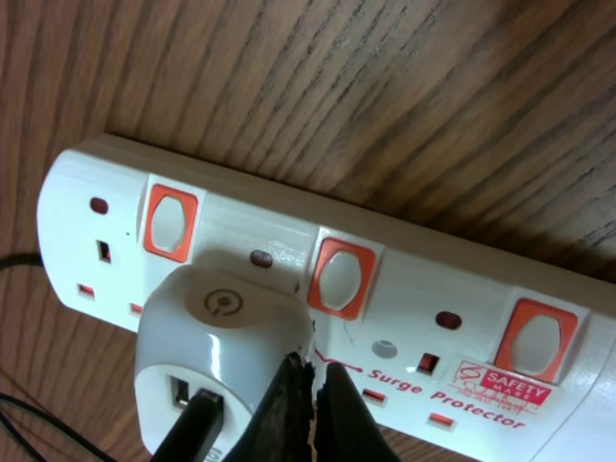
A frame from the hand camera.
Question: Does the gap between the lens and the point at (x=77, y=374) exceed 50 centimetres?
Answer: No.

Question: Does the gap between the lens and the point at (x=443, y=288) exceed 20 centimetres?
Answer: No.

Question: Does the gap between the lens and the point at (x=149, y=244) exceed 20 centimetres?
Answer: No.

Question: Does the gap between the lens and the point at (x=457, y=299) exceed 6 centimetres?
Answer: Yes.

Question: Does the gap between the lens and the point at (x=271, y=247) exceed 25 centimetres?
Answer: No.

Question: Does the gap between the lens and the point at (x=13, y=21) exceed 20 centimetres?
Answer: No.

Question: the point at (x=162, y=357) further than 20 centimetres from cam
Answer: No.

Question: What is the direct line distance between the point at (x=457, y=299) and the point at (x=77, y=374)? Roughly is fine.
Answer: 22 centimetres.

